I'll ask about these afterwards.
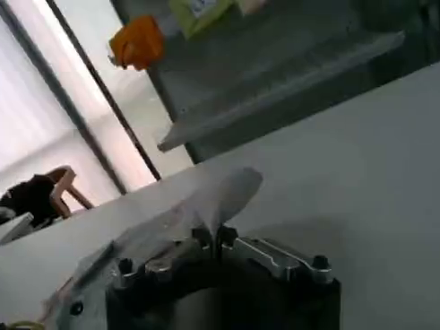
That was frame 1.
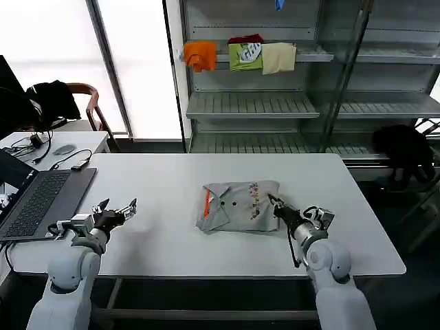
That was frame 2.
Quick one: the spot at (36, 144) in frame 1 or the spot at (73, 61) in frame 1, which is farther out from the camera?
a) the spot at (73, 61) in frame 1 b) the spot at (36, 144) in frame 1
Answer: b)
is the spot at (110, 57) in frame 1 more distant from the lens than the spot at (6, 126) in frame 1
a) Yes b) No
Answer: b)
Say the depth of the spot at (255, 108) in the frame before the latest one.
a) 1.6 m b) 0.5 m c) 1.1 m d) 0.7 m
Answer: c)
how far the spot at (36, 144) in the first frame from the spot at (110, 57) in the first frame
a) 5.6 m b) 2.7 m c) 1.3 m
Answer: c)
